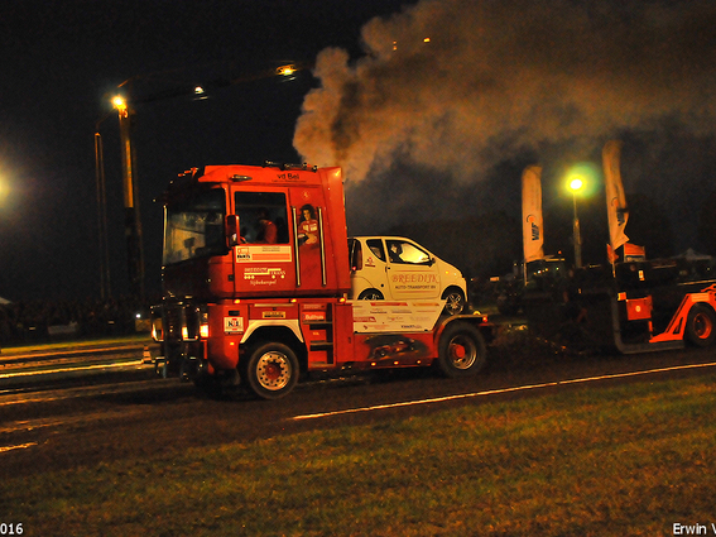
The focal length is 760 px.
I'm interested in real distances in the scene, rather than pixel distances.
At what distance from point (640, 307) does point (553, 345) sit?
1.90m

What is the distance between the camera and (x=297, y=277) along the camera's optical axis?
36.9ft

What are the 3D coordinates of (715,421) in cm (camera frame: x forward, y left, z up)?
(807, -377, -161)

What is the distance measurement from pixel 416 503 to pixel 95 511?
2.41 meters

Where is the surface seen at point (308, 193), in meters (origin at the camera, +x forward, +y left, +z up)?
(11.51, 0.75, 1.13)

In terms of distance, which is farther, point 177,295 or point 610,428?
point 177,295

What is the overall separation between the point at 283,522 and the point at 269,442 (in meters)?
2.69

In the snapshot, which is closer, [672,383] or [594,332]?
[672,383]

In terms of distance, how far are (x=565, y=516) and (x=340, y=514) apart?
61.5 inches

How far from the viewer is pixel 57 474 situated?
688 centimetres

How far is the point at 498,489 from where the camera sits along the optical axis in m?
5.89

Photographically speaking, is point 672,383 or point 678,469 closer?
point 678,469

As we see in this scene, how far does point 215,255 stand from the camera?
10819mm

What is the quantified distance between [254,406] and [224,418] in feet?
3.25

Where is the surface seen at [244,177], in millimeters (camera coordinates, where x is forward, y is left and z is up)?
(11019, 1652, 1321)

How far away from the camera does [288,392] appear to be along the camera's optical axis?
1138 centimetres

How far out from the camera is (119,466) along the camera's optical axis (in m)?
7.08

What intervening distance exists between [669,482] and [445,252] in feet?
220

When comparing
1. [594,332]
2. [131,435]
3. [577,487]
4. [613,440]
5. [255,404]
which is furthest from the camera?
[594,332]

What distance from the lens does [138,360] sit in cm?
1973

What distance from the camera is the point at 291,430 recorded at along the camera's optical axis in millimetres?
8811

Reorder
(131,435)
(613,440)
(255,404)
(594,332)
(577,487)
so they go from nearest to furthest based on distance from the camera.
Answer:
1. (577,487)
2. (613,440)
3. (131,435)
4. (255,404)
5. (594,332)

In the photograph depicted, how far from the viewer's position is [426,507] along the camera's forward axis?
5.53 meters
